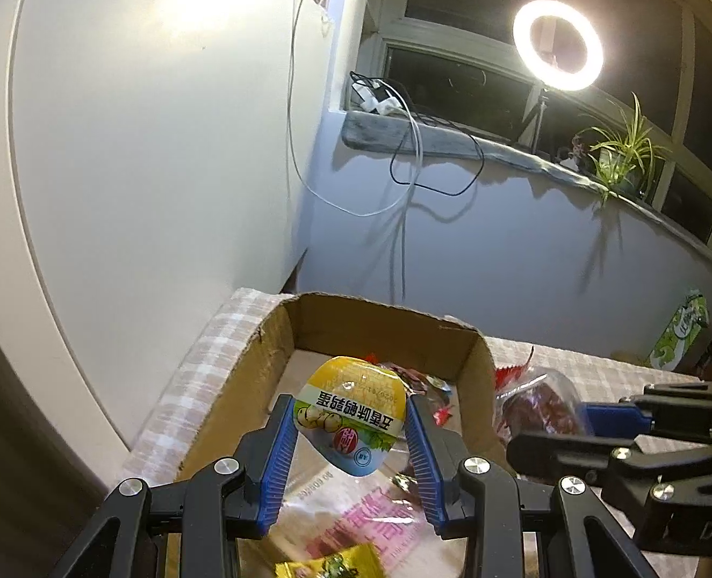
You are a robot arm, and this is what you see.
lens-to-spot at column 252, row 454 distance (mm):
79
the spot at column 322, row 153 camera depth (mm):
660
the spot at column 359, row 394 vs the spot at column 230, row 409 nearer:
spot at column 359, row 394
